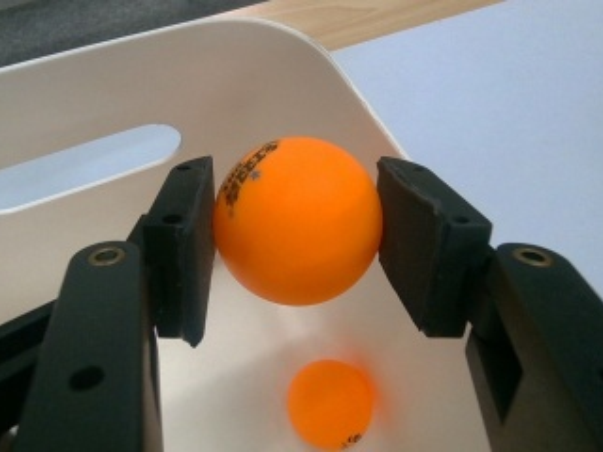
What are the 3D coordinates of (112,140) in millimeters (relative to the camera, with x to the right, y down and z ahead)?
(-130, -59, 270)

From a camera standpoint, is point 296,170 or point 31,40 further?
point 31,40

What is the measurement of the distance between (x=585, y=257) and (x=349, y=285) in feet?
0.758

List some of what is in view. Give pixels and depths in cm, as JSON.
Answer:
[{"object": "white bin", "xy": [61, 113], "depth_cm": 12.8}]

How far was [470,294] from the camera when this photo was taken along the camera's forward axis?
89 mm

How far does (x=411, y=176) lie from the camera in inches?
4.03

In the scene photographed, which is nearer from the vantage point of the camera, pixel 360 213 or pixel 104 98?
pixel 360 213

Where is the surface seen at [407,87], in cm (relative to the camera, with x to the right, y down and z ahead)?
(8.1, -10.7, 32.1)

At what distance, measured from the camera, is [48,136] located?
132 millimetres

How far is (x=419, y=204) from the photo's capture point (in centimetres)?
9.3

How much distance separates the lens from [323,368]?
21.3cm

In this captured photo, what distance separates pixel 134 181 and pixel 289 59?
89mm

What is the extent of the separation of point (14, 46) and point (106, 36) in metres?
0.278

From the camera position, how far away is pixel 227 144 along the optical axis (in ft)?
0.544

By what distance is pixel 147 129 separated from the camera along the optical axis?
0.909 ft

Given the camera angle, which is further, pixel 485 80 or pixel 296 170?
pixel 485 80

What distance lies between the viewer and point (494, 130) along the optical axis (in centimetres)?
31.0

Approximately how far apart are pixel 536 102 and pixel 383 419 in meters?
0.267
